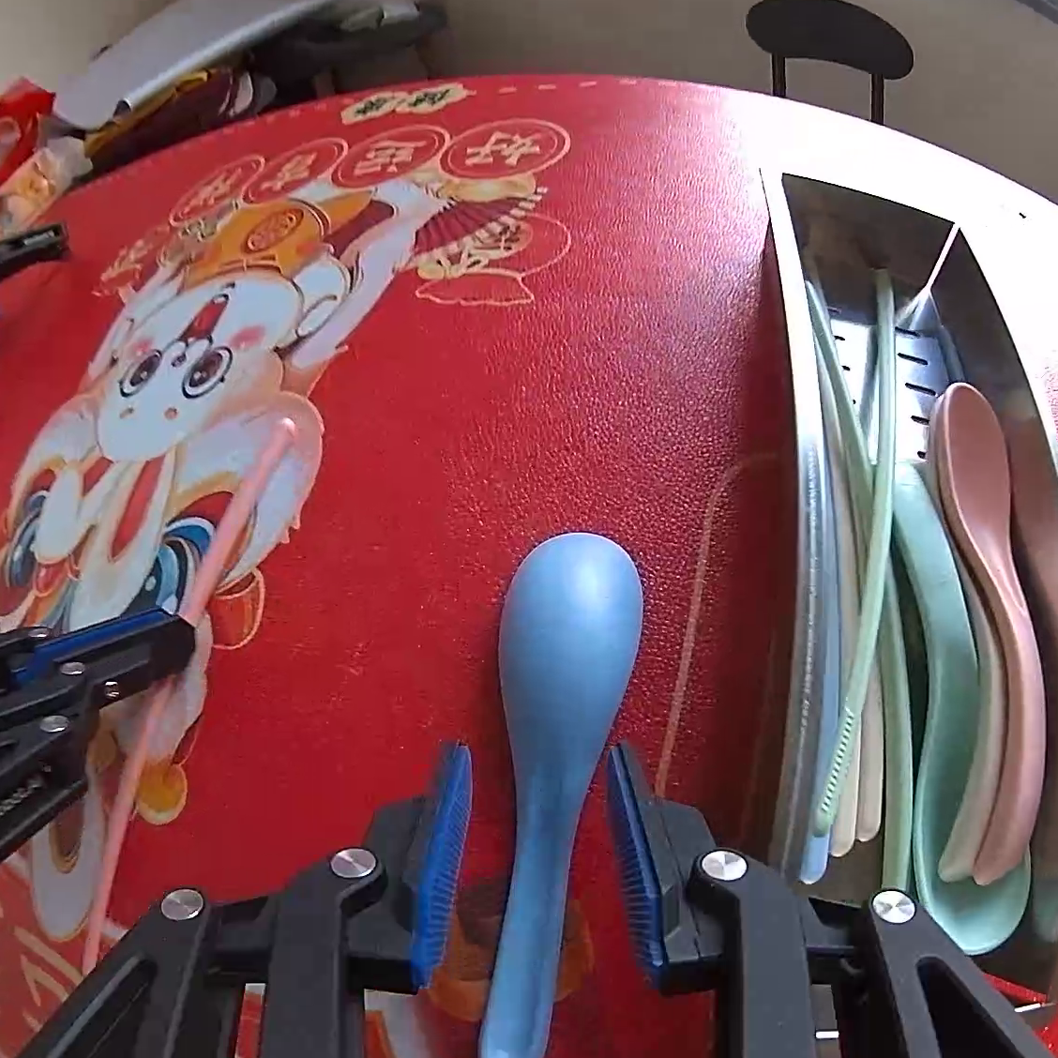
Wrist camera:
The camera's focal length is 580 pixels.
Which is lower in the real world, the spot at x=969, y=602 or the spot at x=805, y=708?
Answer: The spot at x=969, y=602
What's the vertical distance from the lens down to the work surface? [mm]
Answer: 153 mm
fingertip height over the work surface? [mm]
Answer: 19 mm
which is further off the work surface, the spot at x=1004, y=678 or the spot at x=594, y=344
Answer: The spot at x=1004, y=678
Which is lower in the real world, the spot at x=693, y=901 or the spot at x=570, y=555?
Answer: The spot at x=570, y=555
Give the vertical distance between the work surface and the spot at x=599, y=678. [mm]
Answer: 17 mm
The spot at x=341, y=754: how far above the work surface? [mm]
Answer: 0 mm
